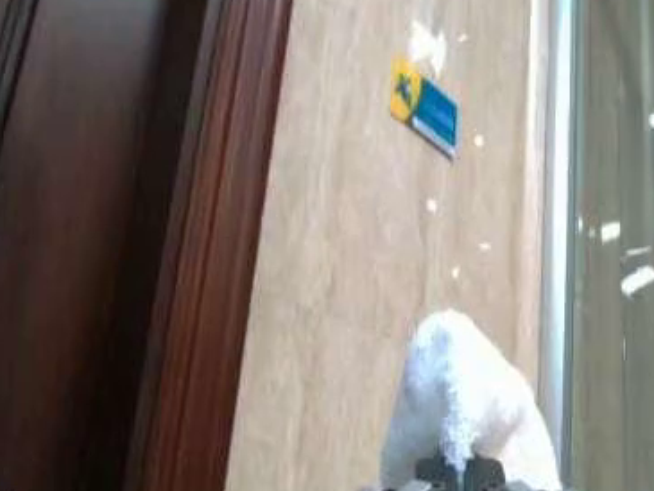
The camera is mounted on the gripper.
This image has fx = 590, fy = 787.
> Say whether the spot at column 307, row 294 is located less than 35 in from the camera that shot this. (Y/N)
Y
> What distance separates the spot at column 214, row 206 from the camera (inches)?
21.1
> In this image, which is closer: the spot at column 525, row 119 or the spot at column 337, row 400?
spot at column 337, row 400
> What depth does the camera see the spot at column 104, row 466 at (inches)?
19.9
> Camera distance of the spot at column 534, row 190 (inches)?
34.0
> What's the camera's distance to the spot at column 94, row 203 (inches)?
22.7
